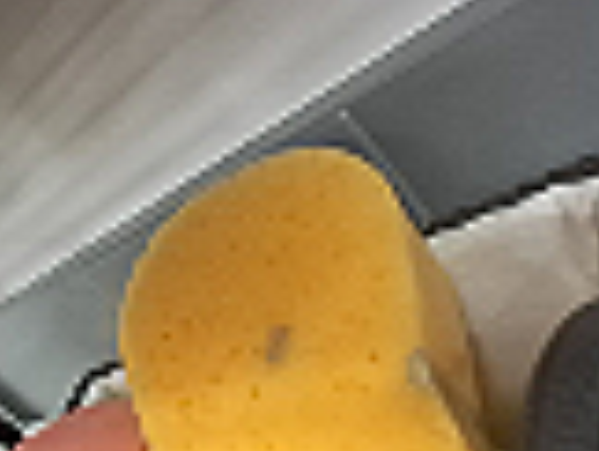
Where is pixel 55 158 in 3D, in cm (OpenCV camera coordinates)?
(-17.1, -4.6, 45.5)

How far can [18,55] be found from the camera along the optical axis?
408 mm

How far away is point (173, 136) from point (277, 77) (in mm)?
89

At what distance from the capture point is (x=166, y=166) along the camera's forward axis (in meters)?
0.414

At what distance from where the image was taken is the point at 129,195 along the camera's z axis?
0.447 m

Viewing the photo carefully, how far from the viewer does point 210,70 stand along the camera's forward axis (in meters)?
0.353

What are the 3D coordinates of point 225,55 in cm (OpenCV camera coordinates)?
(-3.9, -8.8, 34.3)

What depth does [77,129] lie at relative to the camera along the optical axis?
16.83 inches

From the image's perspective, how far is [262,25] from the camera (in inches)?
12.71

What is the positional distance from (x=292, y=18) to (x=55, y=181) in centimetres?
24.3

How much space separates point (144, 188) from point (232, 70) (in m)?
0.127

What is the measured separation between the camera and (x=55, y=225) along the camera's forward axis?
1.644 feet

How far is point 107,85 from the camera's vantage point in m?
0.394

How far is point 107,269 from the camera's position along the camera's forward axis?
1.590 ft

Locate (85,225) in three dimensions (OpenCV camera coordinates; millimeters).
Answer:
(-162, 0, 486)
